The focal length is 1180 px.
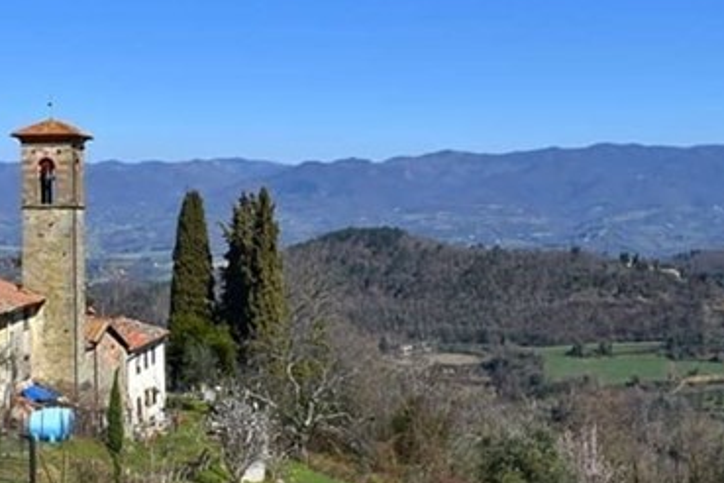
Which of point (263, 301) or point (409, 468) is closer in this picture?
point (409, 468)

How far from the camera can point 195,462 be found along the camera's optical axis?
36.1 meters

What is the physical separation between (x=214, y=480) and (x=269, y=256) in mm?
20064

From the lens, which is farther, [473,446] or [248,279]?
[248,279]

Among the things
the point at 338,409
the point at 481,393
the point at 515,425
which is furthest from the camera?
the point at 481,393

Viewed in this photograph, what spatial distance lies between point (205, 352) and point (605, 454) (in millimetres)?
17712

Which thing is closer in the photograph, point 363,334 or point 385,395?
point 385,395

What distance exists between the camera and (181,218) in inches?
2164

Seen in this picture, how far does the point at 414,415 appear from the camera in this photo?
50.8 metres

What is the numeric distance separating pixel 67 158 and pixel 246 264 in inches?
625

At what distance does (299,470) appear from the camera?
4196 centimetres

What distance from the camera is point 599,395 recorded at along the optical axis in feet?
219

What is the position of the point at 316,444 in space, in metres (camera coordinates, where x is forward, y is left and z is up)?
(49.39, 1.93, -8.53)

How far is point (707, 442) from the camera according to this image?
50.0 m

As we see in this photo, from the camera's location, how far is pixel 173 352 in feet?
176

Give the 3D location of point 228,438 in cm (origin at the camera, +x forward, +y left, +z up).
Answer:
(3620, 415, -612)

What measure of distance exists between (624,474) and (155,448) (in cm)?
2058

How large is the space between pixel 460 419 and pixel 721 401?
30830 millimetres

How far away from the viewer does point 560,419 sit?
2432 inches

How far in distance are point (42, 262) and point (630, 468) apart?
85.3ft

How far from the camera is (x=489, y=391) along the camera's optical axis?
6331cm

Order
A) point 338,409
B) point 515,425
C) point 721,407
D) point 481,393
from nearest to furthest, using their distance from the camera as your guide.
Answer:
point 515,425 < point 338,409 < point 481,393 < point 721,407

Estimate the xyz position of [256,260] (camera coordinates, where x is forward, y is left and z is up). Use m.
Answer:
(52.98, 4.82, -0.86)
